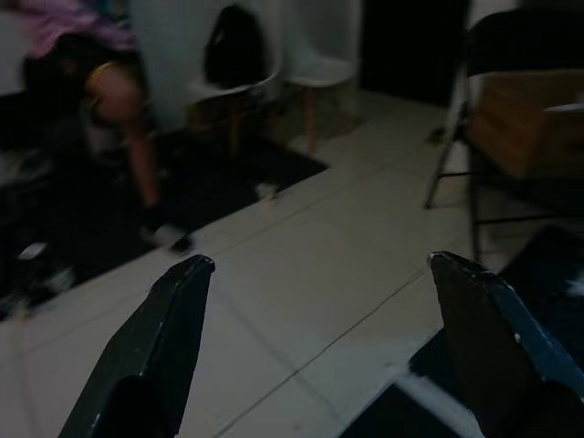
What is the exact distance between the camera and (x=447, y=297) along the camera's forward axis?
9.9cm

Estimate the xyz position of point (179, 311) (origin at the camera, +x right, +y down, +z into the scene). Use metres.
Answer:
(-0.024, 0.019, 0.078)

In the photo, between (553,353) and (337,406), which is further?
(337,406)

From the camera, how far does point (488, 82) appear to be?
1.031 metres

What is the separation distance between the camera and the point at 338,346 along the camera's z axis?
103.2 centimetres

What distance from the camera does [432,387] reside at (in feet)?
3.024

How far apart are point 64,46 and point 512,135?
1.285 m

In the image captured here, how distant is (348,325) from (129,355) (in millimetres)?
1071

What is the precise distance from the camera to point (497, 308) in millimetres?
76

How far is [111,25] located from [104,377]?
147.3cm

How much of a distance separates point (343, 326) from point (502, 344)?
105.2 cm

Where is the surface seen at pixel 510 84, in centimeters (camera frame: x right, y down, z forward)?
(62.2, -39.1, 108.8)

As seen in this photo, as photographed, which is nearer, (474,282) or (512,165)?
(474,282)

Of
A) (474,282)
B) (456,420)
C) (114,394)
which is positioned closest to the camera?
(114,394)

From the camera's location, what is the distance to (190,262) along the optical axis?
4.46 inches

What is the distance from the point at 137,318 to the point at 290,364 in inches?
39.00

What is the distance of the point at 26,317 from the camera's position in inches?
45.94

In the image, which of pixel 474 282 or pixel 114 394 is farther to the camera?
pixel 474 282

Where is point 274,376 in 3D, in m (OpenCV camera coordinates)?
(-0.058, 0.410, 0.973)

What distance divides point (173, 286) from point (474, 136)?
1.195m

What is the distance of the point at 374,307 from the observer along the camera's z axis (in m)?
1.132

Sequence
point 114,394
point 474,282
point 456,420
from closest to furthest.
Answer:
point 114,394
point 474,282
point 456,420

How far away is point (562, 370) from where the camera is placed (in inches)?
2.53
